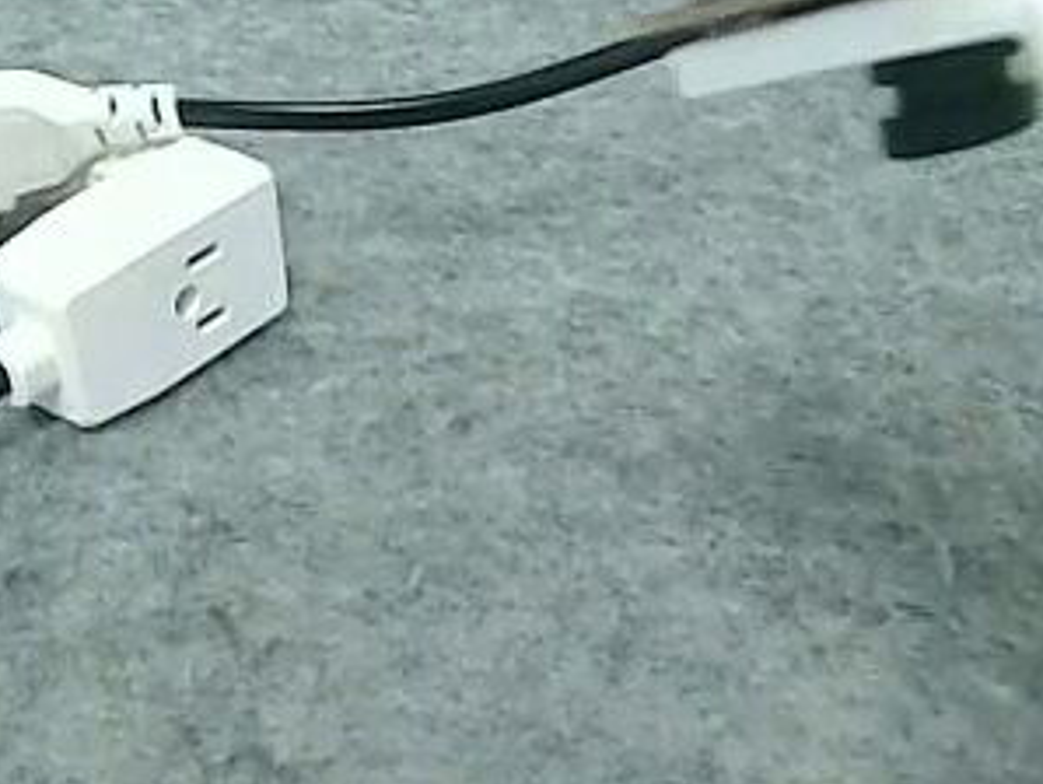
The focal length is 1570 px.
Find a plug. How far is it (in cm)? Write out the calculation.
Pixel: (141, 278)
Opposite edges: (81, 198), (197, 369)
Size in pixels = sqrt((197 - 81)^2 + (369 - 198)^2) = 207 px
Actual size ≈ 3.2 cm
Distance = focal length * actual size / size in pixels = 1570 * 3.2 / 207 = 24.3 cm
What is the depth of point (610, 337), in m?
0.29
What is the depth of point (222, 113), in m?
0.27
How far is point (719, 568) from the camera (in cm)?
25.6
